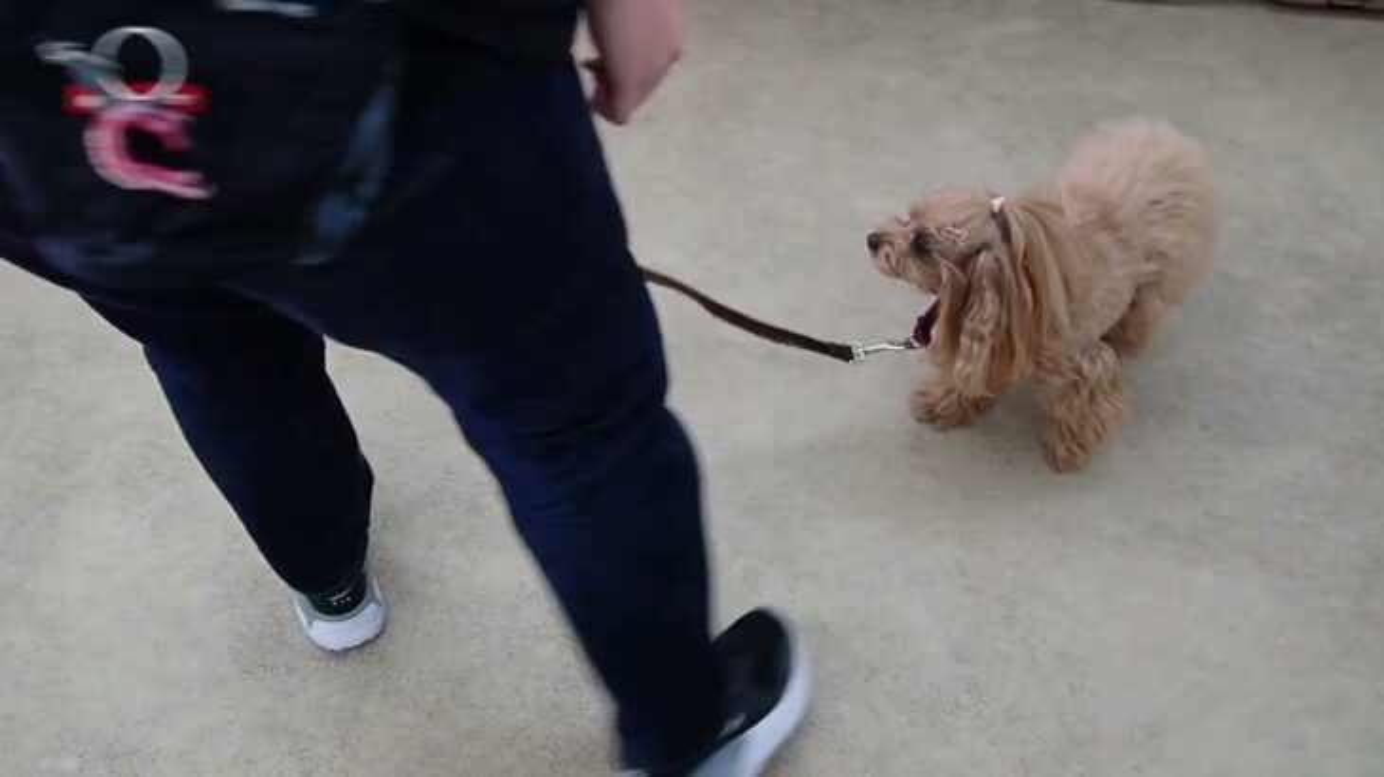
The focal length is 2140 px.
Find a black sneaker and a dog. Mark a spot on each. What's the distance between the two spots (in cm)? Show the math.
Black sneaker: pixel (344, 614), depth ≈ 240.7 cm
Dog: pixel (1056, 281), depth ≈ 237.0 cm
Offset in the image plane ≈ 87.7 cm
Depth offset = 240.7 − 237.0 = 3.7 cm
Total distance = √(offset in the image plane² + depth offset²) = √(87.7² + 3.7²) = 87.8 cm
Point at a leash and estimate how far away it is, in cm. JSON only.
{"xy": [795, 336], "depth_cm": 260.9}
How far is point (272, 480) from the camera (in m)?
2.122
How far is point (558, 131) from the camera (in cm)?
161.5
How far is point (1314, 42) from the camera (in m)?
3.171
